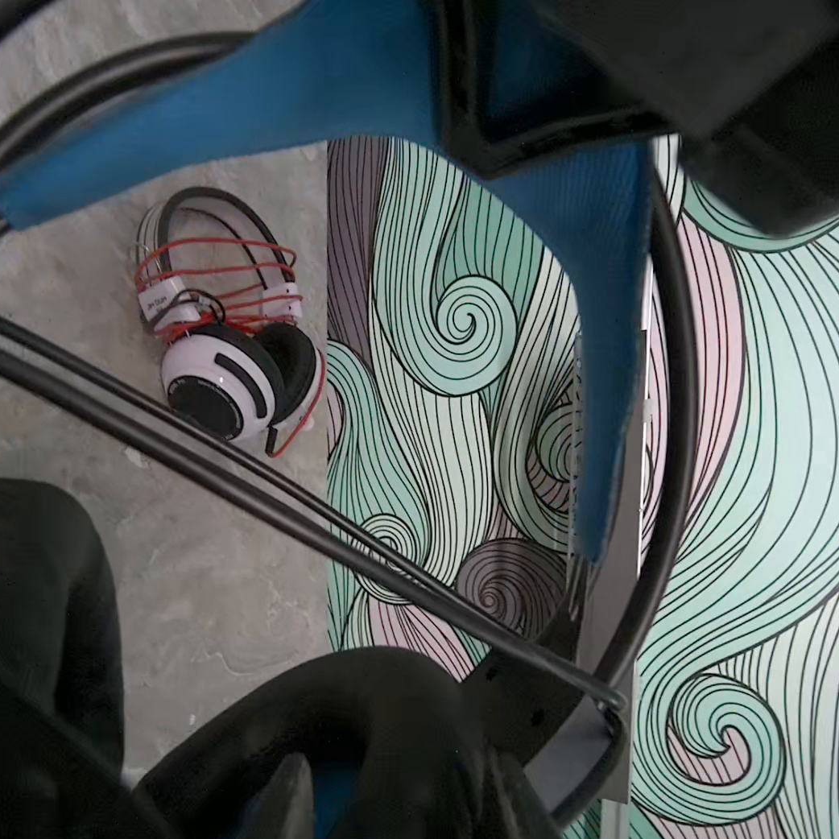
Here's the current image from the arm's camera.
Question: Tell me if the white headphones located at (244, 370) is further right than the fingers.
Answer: No.

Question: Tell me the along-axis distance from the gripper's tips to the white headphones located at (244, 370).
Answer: 0.370 meters.

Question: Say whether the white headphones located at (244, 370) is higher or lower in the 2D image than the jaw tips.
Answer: Higher.

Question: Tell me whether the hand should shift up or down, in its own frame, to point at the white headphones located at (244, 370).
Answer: Down.

